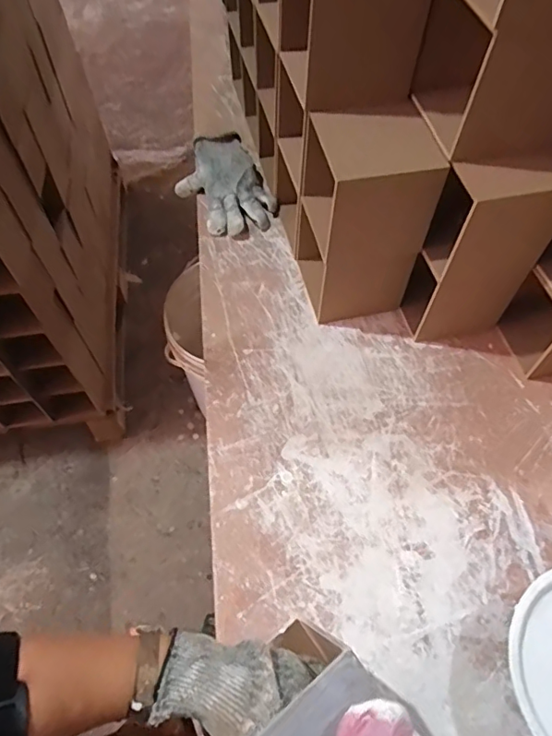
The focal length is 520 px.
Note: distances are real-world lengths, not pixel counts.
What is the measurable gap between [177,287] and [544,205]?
2.468 ft

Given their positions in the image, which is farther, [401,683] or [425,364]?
[425,364]

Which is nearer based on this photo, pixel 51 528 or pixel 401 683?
pixel 401 683

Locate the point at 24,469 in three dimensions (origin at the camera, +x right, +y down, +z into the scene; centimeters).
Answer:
(-64.0, 26.0, 131.5)

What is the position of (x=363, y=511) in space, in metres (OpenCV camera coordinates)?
(0.089, 0.146, 0.526)

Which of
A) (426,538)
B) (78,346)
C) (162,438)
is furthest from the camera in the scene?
(162,438)

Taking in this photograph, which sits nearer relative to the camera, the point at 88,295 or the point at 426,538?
the point at 426,538

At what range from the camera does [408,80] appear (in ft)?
1.645

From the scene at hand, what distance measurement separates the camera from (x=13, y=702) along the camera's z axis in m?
0.292

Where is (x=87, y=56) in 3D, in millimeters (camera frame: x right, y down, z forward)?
(-879, -1450, 2404)

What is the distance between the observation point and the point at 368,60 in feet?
1.577

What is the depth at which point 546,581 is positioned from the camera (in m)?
0.442

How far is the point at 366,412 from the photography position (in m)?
0.584

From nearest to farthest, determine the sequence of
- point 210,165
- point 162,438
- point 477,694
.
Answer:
point 477,694
point 210,165
point 162,438

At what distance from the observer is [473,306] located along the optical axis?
0.596 metres

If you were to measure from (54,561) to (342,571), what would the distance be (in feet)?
3.090

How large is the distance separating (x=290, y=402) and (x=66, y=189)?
0.862 m

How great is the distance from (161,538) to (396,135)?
1011 mm

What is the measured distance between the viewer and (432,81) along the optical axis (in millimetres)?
503

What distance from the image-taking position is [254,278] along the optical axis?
68.7 centimetres

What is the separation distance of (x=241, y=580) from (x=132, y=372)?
3.741 ft

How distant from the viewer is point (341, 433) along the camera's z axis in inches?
22.47

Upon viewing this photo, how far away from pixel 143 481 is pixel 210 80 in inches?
35.16
